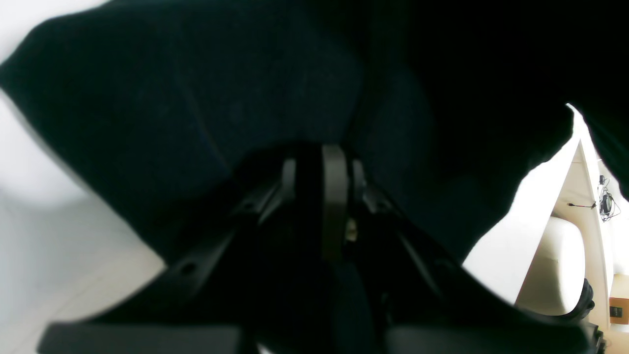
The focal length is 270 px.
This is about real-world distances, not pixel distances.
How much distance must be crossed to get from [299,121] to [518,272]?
0.292 metres

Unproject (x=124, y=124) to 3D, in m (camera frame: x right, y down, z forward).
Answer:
(-0.062, -0.018, 0.084)

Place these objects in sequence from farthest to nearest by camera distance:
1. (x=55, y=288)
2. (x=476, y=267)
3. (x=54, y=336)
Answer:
(x=476, y=267) → (x=55, y=288) → (x=54, y=336)

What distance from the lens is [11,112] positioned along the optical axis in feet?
0.255

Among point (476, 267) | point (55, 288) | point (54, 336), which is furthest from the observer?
point (476, 267)

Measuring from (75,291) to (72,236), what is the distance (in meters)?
0.018

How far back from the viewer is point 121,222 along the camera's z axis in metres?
0.090

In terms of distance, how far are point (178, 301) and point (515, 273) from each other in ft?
1.056

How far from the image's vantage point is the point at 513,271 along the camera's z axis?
0.267 meters

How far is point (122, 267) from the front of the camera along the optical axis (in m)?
0.092

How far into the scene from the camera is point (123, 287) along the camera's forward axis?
93 millimetres

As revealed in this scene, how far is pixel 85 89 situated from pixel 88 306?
0.071 m

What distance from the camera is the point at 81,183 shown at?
0.085 metres

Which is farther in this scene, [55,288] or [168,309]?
[55,288]

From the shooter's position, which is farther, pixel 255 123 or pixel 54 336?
pixel 255 123

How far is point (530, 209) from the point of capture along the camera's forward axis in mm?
289

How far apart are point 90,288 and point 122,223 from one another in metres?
0.024

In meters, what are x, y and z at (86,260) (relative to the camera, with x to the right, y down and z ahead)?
(-0.078, 0.027, 0.088)

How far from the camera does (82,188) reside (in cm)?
8.6

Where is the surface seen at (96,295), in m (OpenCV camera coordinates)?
(-0.076, 0.039, 0.089)

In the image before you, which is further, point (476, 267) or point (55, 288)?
point (476, 267)

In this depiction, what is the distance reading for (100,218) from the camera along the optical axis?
88mm
